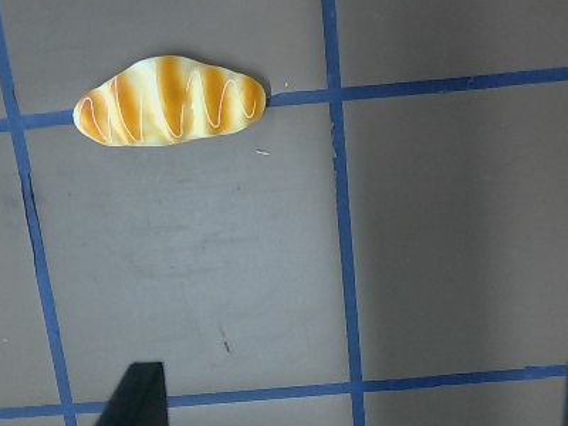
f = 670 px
1. how far apart pixel (367,148) and pixel (151,161)
Answer in centimetres. Answer in a sentence.
I'd say 16.1 centimetres.
2. Please verify whether the lens is less than 20 centimetres from pixel (166,181).
no
3. How far off is pixel (75,392) from pixel (166,181) in centimetres? Tell me briefly.
About 19.6 centimetres, straight-line.
4. Pixel (354,169) — depth in centimetres? Tell me briefly.
Around 49.5 centimetres.
5. What's the camera depth reading for pixel (67,352) in centimetres? Tell me briefly.
Looks like 54.5 centimetres.
6. Quick check: how far is pixel (544,320) from pixel (354,169) in centimetres? Tell me briefly.
~19.4 centimetres
7. How far into the scene is pixel (75,392), counting from the camera in centimetres? Tell me briefly.
About 55.4 centimetres.
